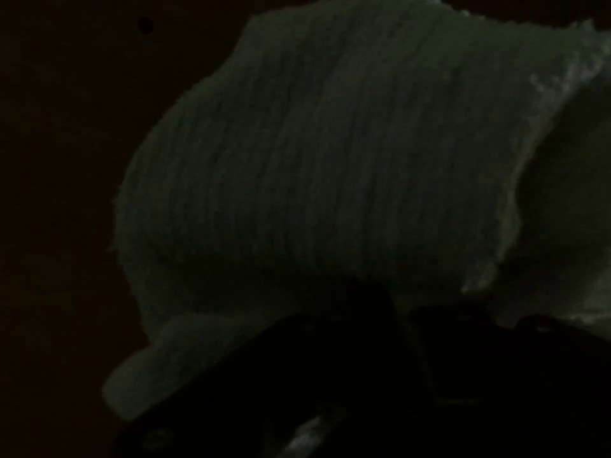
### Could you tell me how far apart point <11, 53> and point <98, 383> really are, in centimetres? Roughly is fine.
22cm

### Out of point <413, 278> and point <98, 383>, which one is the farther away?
Point <98, 383>

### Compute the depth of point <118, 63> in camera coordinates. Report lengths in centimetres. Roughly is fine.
27cm

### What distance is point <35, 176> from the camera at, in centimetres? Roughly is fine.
29cm

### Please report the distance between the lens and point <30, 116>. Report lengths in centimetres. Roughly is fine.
28cm

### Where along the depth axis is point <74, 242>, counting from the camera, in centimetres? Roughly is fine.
30cm

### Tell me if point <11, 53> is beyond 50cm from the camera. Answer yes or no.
No

